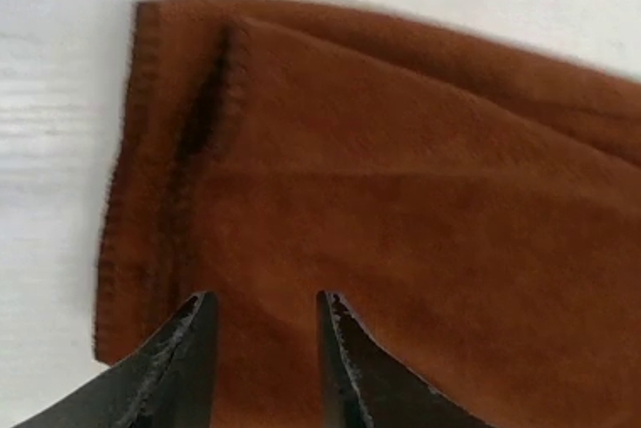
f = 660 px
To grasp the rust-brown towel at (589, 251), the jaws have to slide right.
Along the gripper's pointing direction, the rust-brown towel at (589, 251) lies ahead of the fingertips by 0.061 m.
